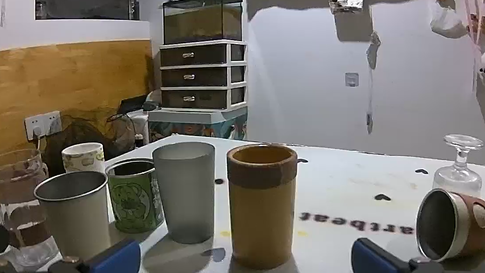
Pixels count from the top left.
Longest side of the tall tan cylinder cup at (262,206) — how long (cm)? Digits only. 14
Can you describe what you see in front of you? Several cups and glasses stand on a white table with small dark hearts on it, with one cup lying on its side and a drawer unit topped by a glass tank behind.
What would you say the width of the tall tan cylinder cup at (262,206) is (cm)? Digits only. 7
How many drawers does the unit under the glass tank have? Three drawers
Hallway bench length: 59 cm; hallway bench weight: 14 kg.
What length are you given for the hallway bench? The hallway bench is 59 cm long.
